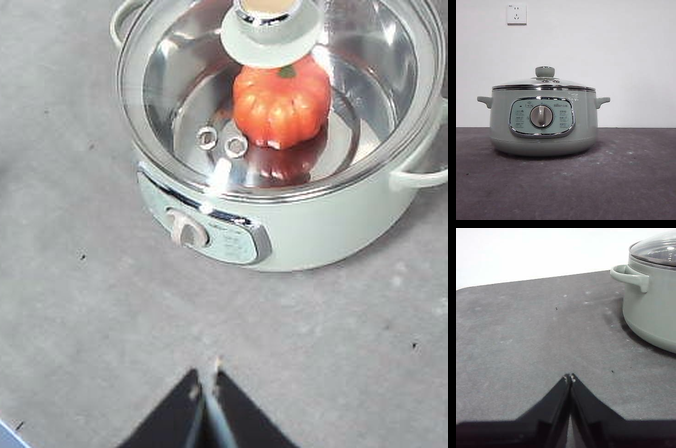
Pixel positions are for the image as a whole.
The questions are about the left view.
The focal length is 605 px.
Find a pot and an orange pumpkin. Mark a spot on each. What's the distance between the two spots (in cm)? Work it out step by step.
Pot: at (291, 222), depth: about 42.5 cm
Orange pumpkin: at (282, 100), depth: about 46.7 cm
Offset across the image: about 9.7 cm
Depth offset = 46.7 - 42.5 = 4.2 cm
Distance = sqrt(offset across the image^2 + depth offset^2) = sqrt(9.7^2 + 4.2^2) = 10.6 cm
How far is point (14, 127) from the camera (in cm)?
64.1
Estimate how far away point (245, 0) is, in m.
0.41
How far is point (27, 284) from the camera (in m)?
0.56
